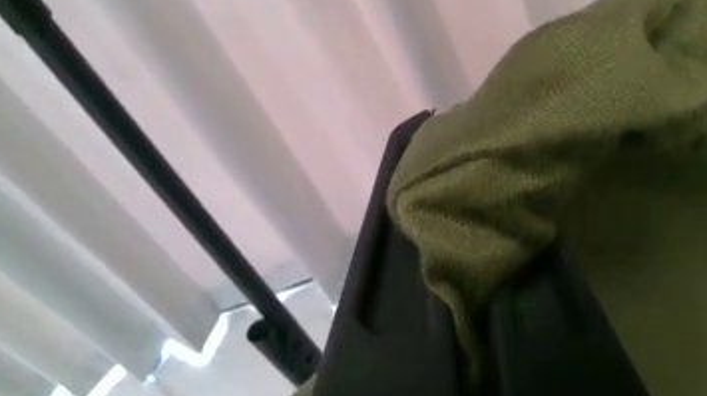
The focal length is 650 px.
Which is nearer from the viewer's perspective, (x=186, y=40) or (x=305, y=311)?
(x=186, y=40)

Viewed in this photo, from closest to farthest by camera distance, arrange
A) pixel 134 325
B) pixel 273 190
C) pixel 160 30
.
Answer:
pixel 160 30 < pixel 273 190 < pixel 134 325

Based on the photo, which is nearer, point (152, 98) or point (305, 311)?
point (152, 98)

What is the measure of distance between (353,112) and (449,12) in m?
0.288

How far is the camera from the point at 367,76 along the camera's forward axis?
128.7 cm

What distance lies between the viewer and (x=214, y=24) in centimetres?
119.5

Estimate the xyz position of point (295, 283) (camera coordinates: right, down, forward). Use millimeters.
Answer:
(-142, 213, 1656)

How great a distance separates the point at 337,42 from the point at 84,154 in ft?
1.927

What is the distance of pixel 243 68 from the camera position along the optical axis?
1.268m

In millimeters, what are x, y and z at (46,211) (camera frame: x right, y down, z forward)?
(-632, 27, 1376)

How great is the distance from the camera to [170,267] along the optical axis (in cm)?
160.5

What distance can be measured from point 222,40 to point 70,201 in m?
0.498

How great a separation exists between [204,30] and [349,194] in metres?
0.503

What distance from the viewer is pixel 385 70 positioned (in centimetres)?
127.5

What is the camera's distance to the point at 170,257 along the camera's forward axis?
62.98 inches

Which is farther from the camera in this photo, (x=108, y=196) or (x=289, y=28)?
(x=108, y=196)

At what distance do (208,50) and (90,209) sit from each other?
475mm

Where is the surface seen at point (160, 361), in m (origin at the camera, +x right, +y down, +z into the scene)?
(-0.489, 0.414, 1.710)

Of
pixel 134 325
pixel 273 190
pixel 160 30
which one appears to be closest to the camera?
pixel 160 30

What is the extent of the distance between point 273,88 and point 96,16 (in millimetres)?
352

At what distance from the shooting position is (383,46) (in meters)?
1.234

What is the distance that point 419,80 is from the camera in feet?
4.105

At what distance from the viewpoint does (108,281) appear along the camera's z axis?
152.9 centimetres
